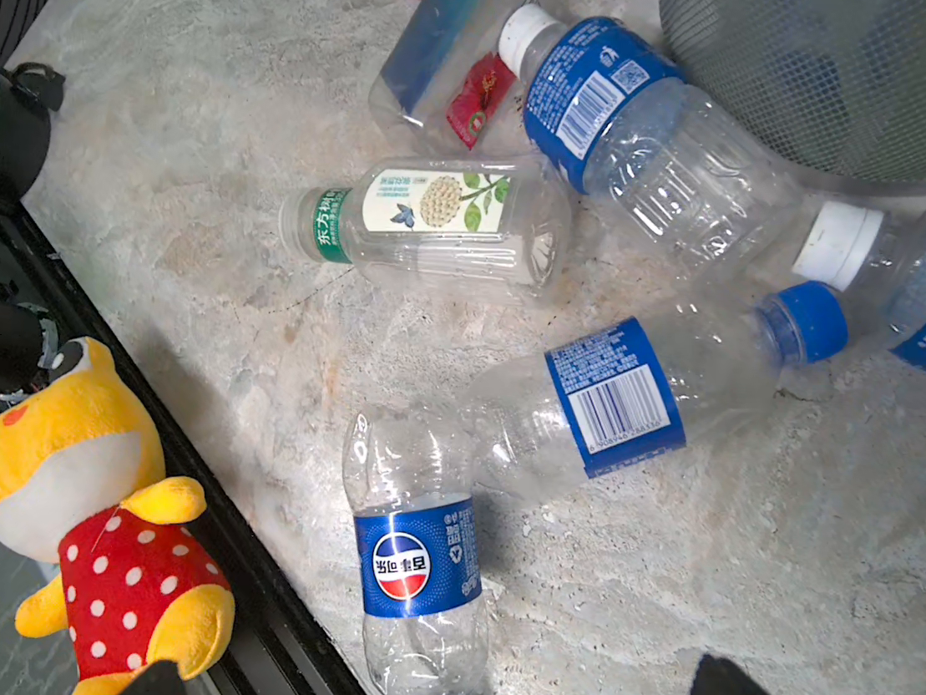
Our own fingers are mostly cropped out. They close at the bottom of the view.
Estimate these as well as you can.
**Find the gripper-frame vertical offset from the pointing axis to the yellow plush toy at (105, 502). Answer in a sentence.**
It's 4.4 inches down.

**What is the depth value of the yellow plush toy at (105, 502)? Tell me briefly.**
12.2 inches, roughly.

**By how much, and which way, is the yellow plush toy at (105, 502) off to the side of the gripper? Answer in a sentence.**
It's 7.0 inches left.

